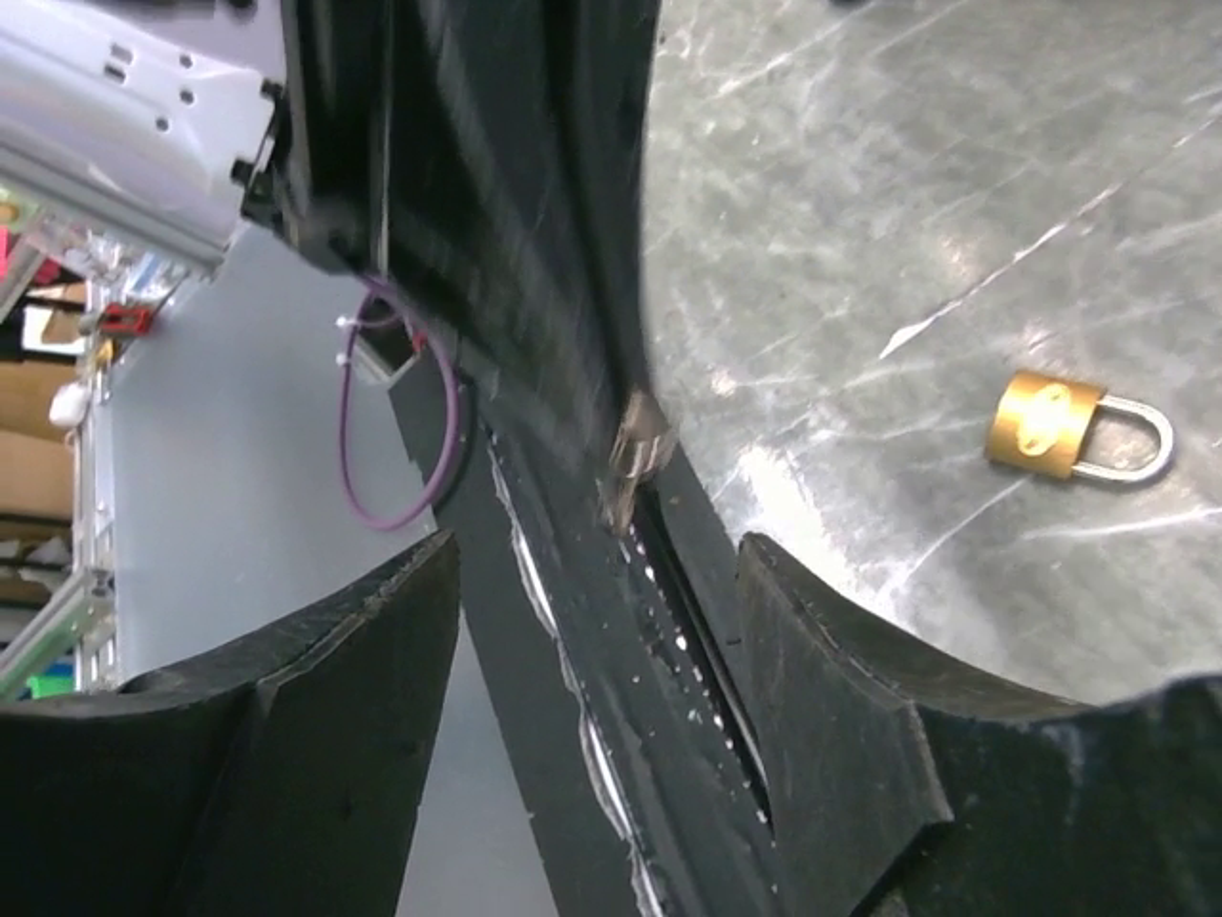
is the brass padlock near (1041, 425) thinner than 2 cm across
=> No
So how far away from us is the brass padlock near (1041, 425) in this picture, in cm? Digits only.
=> 28
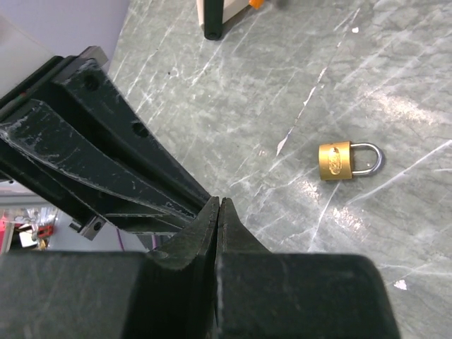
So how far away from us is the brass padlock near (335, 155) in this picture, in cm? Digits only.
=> 27
